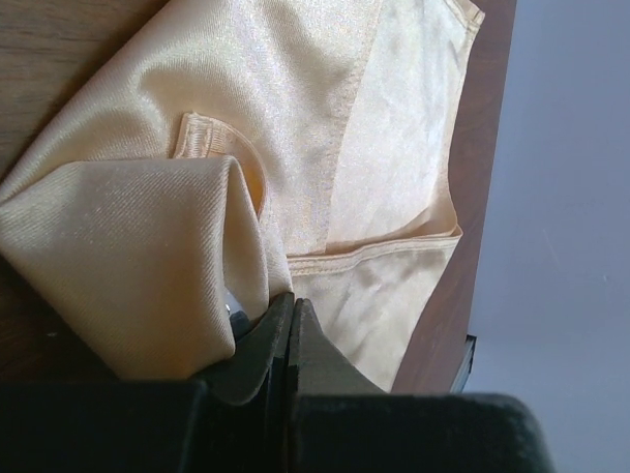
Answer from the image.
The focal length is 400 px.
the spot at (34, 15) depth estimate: 2.7 inches.
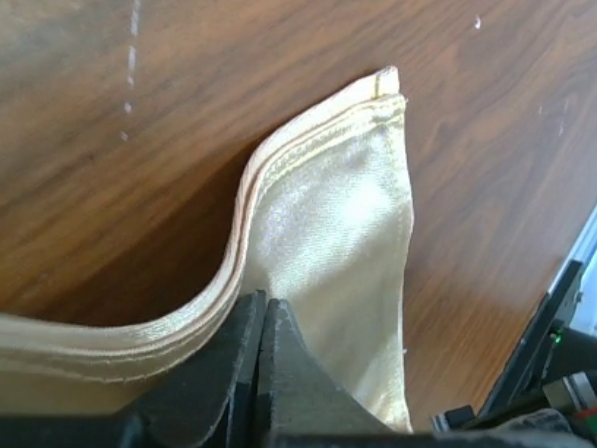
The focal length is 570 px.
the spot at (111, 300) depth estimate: 4.5 inches.
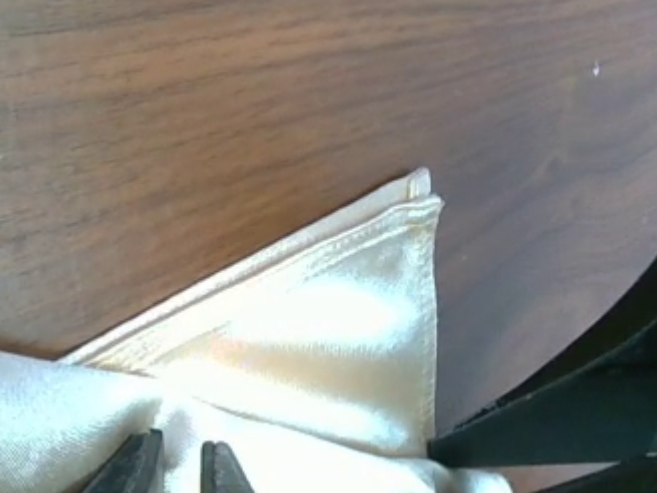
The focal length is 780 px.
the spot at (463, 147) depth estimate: 9.9 inches.
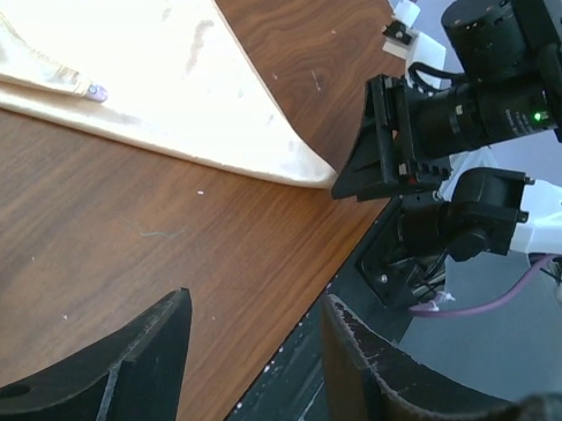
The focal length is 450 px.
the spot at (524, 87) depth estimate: 13.2 inches.
